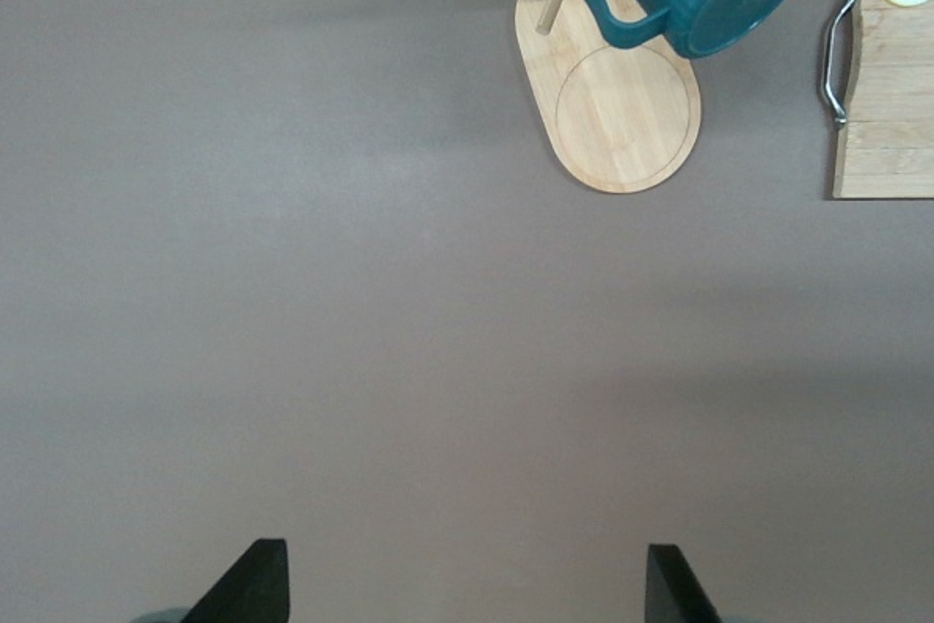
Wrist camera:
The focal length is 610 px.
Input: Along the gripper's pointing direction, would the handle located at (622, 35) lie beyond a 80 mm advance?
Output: yes
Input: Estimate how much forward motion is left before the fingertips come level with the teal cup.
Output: 137 mm
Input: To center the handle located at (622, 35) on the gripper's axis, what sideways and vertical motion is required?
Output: right by 67 mm and up by 205 mm
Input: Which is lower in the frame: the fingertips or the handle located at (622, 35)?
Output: the fingertips
